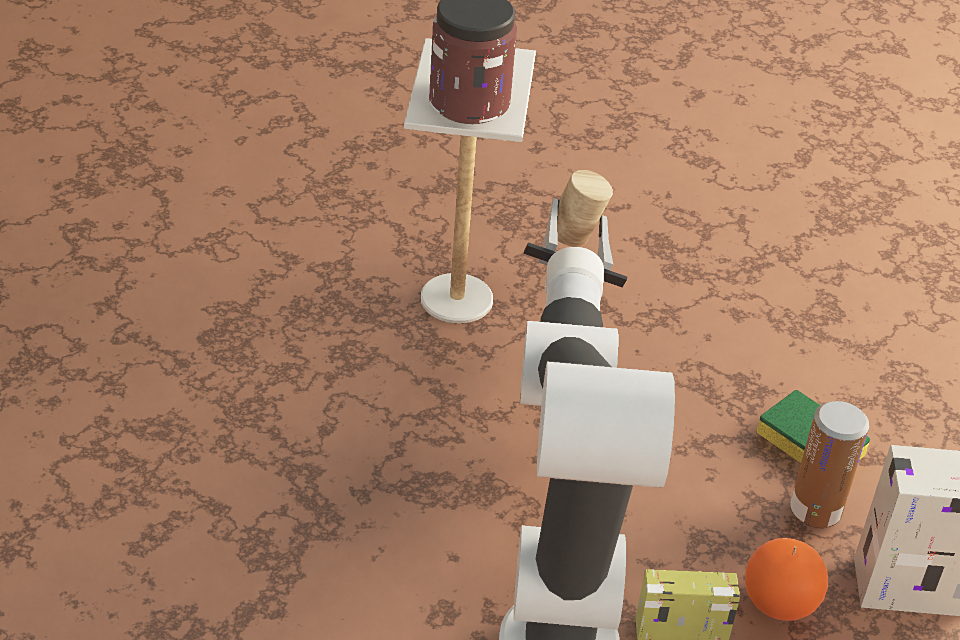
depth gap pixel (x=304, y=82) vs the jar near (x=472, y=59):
2.0 ft
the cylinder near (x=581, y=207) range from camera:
6.0 ft
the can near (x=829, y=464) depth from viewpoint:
5.3 ft
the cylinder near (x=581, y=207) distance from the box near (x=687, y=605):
1.6 ft
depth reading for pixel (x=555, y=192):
6.8 ft
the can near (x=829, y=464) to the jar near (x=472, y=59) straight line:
1.7 ft
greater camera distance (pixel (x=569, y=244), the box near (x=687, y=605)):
pixel (x=569, y=244)
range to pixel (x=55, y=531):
5.3 ft
